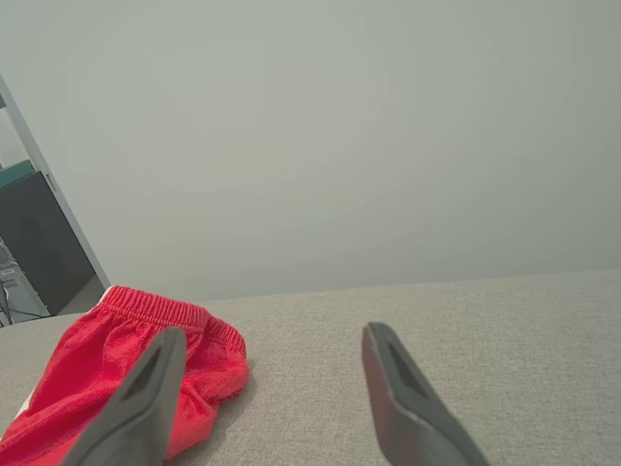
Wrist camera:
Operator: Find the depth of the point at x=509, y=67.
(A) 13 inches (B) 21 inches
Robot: (B)
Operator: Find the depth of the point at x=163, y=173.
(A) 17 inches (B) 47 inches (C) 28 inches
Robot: (C)
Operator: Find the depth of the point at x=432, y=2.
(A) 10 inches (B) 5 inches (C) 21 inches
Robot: (C)
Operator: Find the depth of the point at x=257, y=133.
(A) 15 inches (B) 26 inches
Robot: (B)
